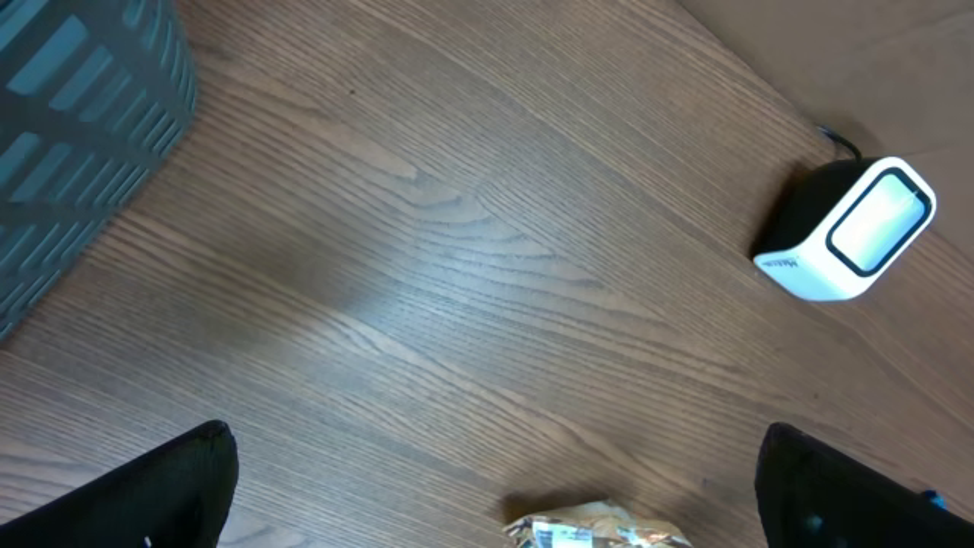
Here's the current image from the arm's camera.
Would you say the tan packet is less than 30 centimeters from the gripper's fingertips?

No.

